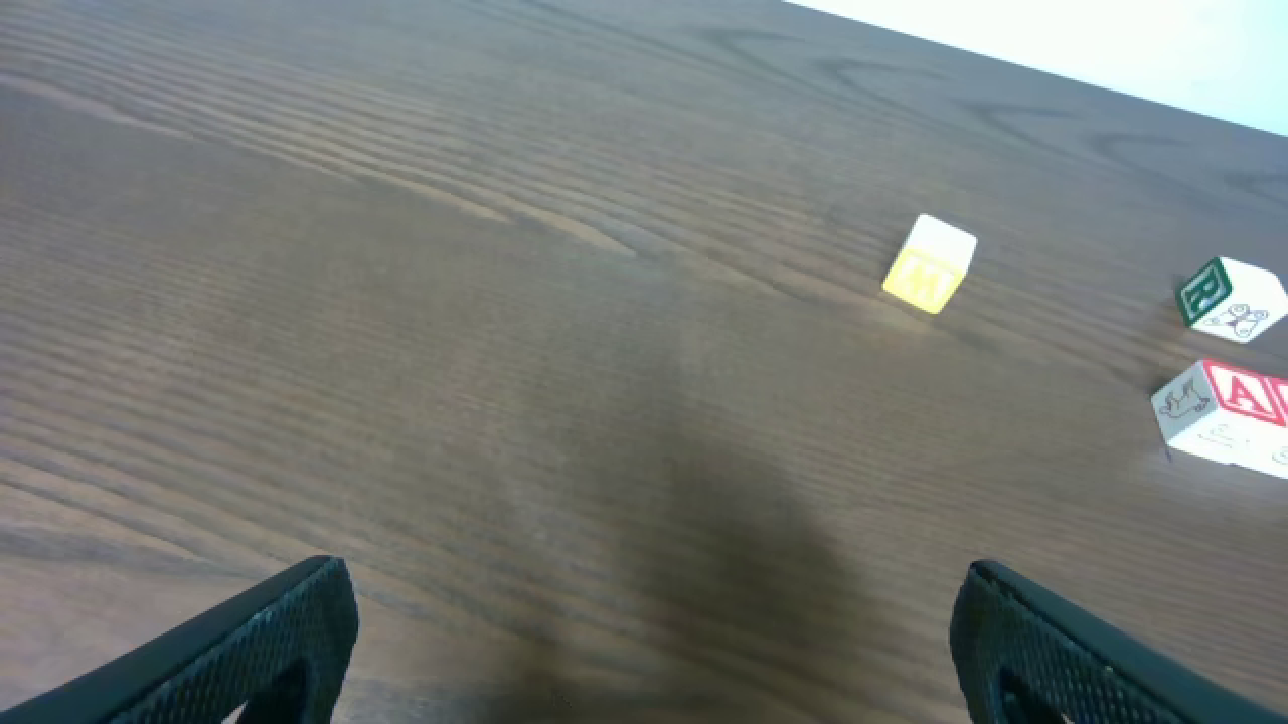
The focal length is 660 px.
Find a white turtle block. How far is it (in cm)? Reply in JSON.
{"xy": [1218, 413], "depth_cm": 27.3}
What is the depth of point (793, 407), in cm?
27.1
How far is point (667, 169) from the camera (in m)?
0.358
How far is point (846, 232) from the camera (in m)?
0.351
